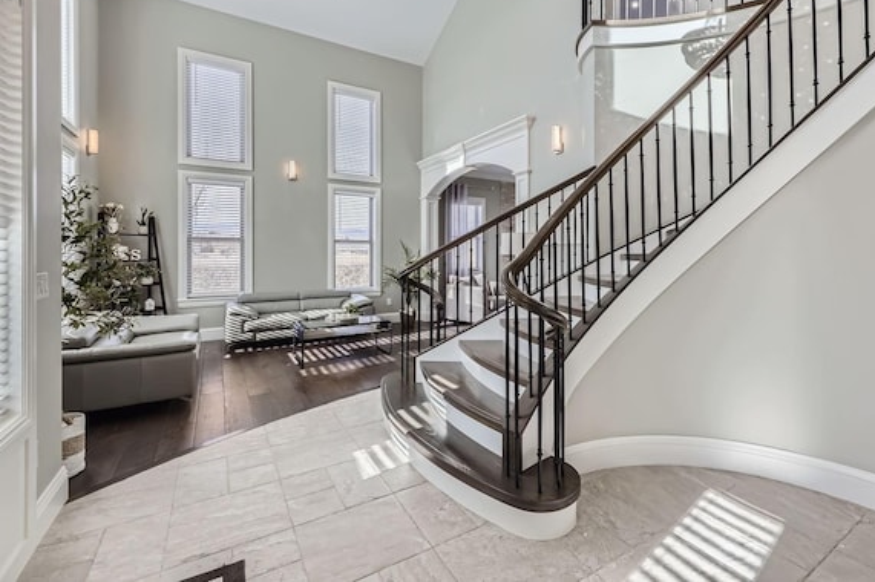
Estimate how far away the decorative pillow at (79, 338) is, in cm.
325.2
